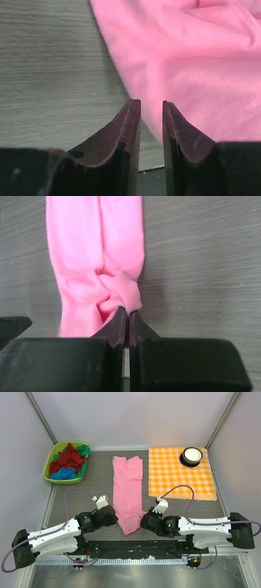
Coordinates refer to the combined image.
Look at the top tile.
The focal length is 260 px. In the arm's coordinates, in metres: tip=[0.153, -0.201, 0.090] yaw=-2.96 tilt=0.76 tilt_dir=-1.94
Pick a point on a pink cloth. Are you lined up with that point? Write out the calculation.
Pink cloth: at (208, 42)
Where the gripper would land, going straight down: (109, 78)
Offset right in the image ≈ 0.076 m
Offset up in the image ≈ 0.030 m
Image right, in the arm's axes = (cos(yaw), sin(yaw)) = (cos(-2.96), sin(-2.96)) = (-0.984, -0.181)
Image up, in the arm's axes = (-sin(yaw), cos(yaw)) = (0.181, -0.984)
Move = offset right × image right + offset up × image up = 0.076 × (-0.984, -0.181) + 0.030 × (0.181, -0.984) = (-0.069, -0.043) m
Goal = tip + move = (0.153, -0.201) + (-0.069, -0.043) = (0.084, -0.244) m
Length of the move = √((-0.069)² + (-0.043)²) = 0.081 m
Lined up (within 0.02 m)? 0.081 ≥ 0.02, so no
